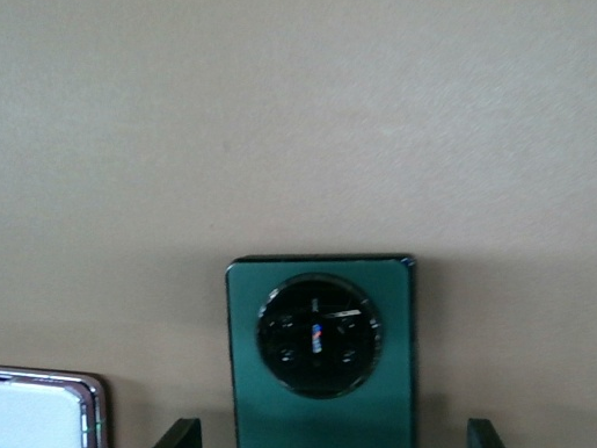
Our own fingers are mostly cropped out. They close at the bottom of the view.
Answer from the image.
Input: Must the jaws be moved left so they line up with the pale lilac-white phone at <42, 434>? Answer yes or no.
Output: Yes
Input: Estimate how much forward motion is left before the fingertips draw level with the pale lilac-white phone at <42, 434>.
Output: About 10 millimeters.
